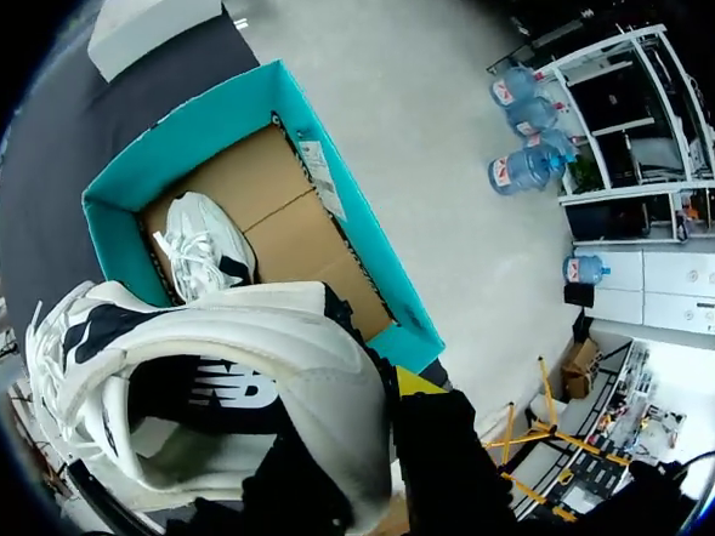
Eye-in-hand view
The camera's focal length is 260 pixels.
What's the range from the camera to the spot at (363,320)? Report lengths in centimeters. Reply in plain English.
The spot at (363,320) has a depth from the camera of 40.7 cm.

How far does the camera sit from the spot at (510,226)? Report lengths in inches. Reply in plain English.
The distance between the lens and the spot at (510,226) is 60.5 in.

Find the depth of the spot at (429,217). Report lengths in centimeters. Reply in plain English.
The camera sees the spot at (429,217) at a depth of 133.4 cm.

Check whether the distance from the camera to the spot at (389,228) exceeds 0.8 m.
Yes

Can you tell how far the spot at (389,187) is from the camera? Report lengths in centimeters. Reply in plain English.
The camera sees the spot at (389,187) at a depth of 126.1 cm.

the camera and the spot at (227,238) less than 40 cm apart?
Yes

